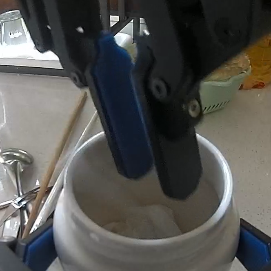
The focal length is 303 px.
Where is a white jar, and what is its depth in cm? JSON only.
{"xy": [140, 258], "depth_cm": 8.5}
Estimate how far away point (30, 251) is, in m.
0.096
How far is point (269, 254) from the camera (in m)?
0.091
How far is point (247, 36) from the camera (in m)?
0.056
